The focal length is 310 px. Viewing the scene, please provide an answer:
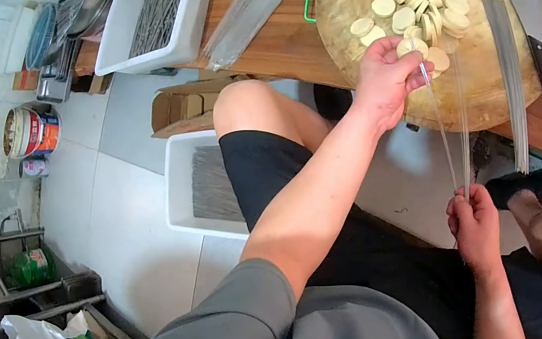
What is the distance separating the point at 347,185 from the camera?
362mm

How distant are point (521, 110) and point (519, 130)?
34 millimetres

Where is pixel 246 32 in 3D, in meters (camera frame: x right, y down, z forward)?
(-0.060, -0.321, 0.669)

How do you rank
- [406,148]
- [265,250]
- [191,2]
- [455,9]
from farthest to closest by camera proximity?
1. [406,148]
2. [191,2]
3. [455,9]
4. [265,250]

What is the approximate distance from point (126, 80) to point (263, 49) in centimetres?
92.1

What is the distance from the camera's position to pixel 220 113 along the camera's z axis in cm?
46.9

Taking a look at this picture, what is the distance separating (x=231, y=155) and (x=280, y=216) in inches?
6.61

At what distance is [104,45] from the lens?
0.735 metres

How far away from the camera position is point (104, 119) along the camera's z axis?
53.75 inches

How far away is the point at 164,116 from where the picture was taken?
1005 mm

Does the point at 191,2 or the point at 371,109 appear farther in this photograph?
the point at 191,2

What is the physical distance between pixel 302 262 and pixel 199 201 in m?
0.813

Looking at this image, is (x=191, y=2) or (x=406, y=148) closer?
(x=191, y=2)

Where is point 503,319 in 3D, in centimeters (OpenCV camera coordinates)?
(31.1, 18.6, 28.4)

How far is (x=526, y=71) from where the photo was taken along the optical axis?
1.184 feet

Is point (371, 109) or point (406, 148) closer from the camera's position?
point (371, 109)

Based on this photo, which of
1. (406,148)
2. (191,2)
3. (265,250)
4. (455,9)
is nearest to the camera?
(265,250)

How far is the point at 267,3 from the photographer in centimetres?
65.5

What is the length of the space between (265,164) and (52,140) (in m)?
1.652

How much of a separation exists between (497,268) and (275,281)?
0.996ft

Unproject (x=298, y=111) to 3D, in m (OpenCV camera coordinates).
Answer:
(0.047, -0.103, 0.537)

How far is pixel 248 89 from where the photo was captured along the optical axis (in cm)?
45.1

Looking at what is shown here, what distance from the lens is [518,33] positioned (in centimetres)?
36.5
